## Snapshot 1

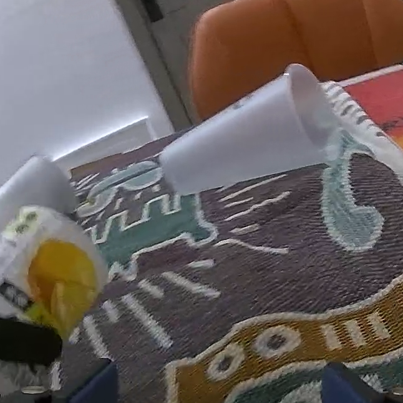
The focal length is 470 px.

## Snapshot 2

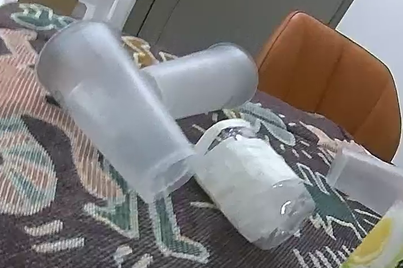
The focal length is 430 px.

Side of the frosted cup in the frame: left.
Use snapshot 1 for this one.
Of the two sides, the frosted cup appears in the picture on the right.
